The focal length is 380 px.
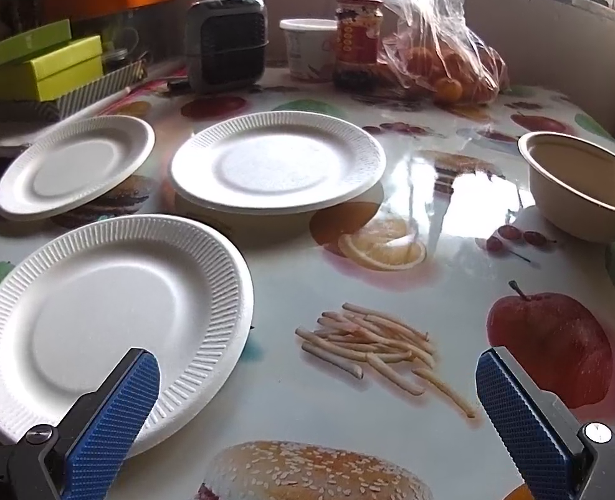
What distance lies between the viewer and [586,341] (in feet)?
0.565

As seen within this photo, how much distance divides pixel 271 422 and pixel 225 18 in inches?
18.31

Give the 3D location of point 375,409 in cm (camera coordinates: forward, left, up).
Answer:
(15.4, -2.9, -6.9)

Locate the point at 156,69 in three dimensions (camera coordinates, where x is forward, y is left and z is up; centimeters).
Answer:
(66.4, 30.5, 35.8)

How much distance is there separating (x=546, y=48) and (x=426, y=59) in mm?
355

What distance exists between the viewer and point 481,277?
21.6cm

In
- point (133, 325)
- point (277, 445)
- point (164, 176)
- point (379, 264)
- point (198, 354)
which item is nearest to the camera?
point (277, 445)

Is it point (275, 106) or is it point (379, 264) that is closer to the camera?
point (379, 264)

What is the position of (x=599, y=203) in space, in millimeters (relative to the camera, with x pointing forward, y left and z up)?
(191, -185, 28)

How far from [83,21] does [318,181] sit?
2.205 feet

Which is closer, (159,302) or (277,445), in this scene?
(277,445)

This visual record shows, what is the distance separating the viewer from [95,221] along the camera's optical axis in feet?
0.860

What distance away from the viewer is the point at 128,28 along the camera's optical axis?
23.73 inches

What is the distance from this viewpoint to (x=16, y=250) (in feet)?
0.776

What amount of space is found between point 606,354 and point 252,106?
17.20 inches

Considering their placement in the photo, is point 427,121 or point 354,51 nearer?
point 427,121

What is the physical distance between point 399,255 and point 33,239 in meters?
0.272

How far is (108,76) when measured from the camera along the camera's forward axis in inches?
20.89

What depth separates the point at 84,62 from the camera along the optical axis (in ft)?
1.668

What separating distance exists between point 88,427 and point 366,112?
426 millimetres

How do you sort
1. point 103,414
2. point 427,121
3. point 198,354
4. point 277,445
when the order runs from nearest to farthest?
point 103,414
point 277,445
point 198,354
point 427,121

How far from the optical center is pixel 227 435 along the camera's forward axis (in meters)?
0.144

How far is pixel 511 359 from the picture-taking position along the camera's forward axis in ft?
0.302
